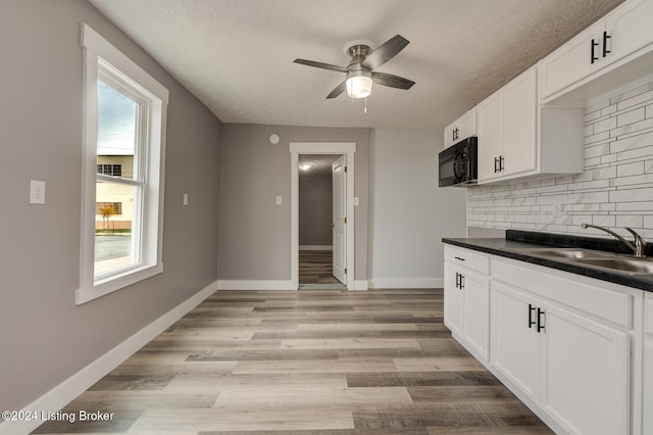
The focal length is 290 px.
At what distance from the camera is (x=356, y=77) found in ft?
7.22

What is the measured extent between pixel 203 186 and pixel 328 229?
576 cm

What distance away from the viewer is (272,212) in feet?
14.0

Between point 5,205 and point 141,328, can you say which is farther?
point 141,328

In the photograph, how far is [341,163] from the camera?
459cm

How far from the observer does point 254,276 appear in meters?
4.26

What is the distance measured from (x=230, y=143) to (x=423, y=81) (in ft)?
8.91

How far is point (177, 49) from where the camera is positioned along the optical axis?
2324mm

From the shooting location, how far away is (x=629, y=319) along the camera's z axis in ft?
3.55

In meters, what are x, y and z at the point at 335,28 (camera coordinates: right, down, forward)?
(0.06, -1.30, 2.03)

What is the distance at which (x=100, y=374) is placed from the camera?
1920 mm

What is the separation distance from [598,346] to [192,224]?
3442 mm

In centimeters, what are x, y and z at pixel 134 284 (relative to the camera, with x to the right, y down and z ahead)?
(-150, 52, 230)

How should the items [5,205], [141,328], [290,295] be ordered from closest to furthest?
[5,205] → [141,328] → [290,295]

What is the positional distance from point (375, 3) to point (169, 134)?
2.11 meters

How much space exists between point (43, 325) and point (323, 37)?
243 centimetres

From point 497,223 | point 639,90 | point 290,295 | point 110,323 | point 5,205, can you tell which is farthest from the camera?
point 290,295

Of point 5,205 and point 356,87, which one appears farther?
point 356,87

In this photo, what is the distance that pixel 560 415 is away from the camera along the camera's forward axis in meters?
1.39

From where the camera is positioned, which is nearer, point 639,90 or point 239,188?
point 639,90

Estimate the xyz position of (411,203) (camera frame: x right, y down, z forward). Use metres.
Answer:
(1.27, -0.21, 4.41)

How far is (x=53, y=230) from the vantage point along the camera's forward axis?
1.58m

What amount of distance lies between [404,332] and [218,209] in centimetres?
295
